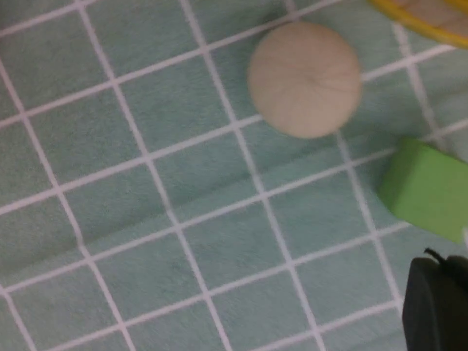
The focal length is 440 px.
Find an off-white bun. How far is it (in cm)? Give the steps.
Location: (304, 83)
Endpoints: (299, 22), (309, 137)
Size in the image = sqrt((309 - 299)**2 + (137 - 22)**2) = 115 px
Physical size ~ 5.3 cm
Depth = focal length * physical size / size in the image = 440 * 5.3 / 115 = 20.3 cm
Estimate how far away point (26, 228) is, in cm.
22.9
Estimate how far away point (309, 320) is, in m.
0.243
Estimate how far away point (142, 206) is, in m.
0.230
